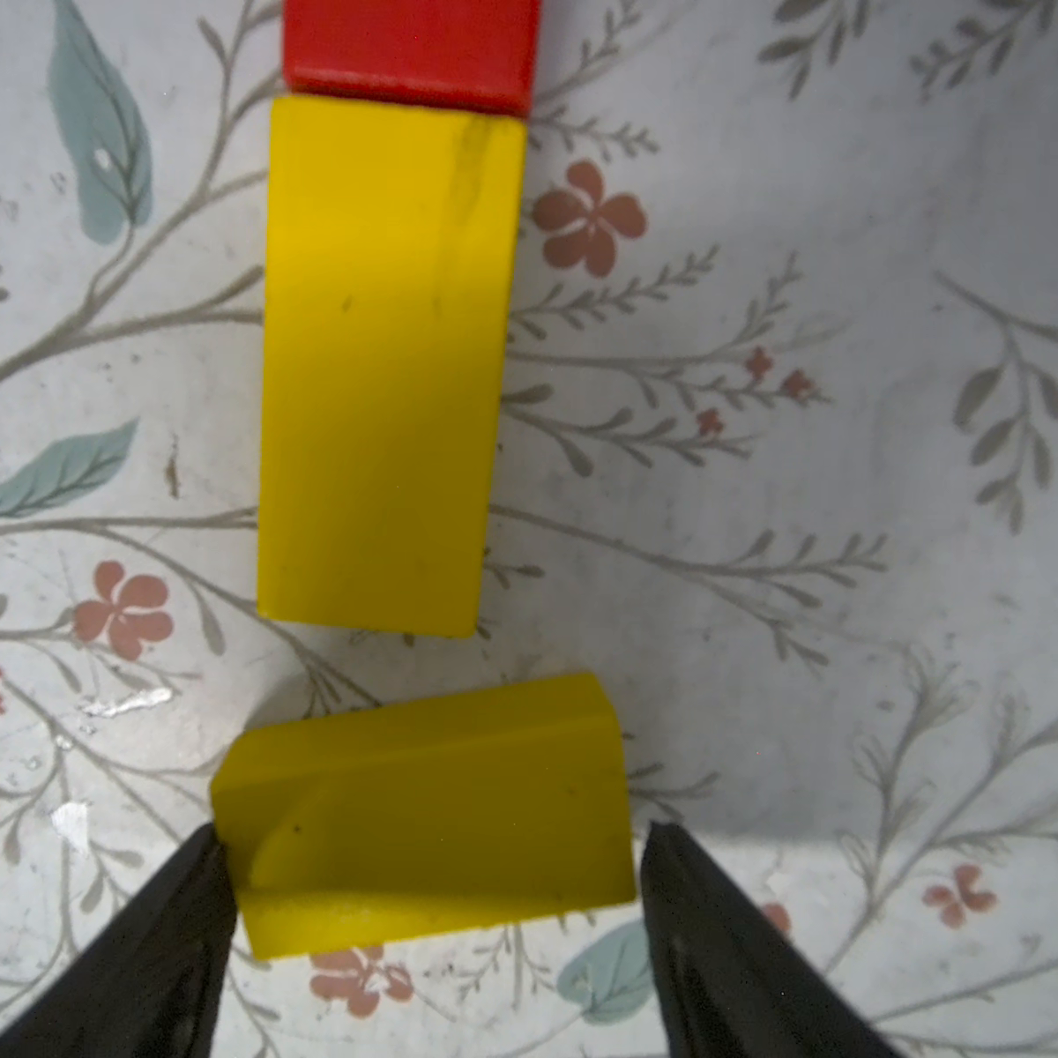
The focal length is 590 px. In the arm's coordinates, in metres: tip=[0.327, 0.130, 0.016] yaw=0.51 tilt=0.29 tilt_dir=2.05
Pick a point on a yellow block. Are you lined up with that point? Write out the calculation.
Yellow block: pixel (439, 813)
Spot straight below the gripper: (450, 857)
Gap right in the picture ≈ -0.002 m
Gap up in the picture ≈ 0.014 m
Picture right, in the arm's axes = (cos(yaw), sin(yaw)) = (cos(0.51), sin(0.51)) = (0.873, 0.488)
Picture up, in the arm's axes = (-sin(yaw), cos(yaw)) = (-0.488, 0.873)
Move = gap right × picture right + gap up × picture up = -0.002 × (0.873, 0.488) + 0.014 × (-0.488, 0.873) = (-0.009, 0.011) m
Target = tip + move = (0.327, 0.130) + (-0.009, 0.011) = (0.318, 0.141) m
Length of the move = √((-0.009)² + 0.011²) = 0.014 m
Lined up (within 0.02 m)? 0.014 < 0.02, so yes
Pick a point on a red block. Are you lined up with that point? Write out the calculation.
Red block: pixel (439, 53)
Spot straight below the gripper: (450, 857)
Gap right in the picture ≈ -0.002 m
Gap up in the picture ≈ 0.103 m
Picture right, in the arm's axes = (cos(yaw), sin(yaw)) = (cos(0.51), sin(0.51)) = (0.873, 0.488)
Picture up, in the arm's axes = (-sin(yaw), cos(yaw)) = (-0.488, 0.873)
Move = gap right × picture right + gap up × picture up = -0.002 × (0.873, 0.488) + 0.103 × (-0.488, 0.873) = (-0.052, 0.089) m
Target = tip + move = (0.327, 0.130) + (-0.052, 0.089) = (0.275, 0.219) m
Length of the move = √((-0.052)² + 0.089²) = 0.103 m
Lined up (within 0.02 m)? 0.103 ≥ 0.02, so no
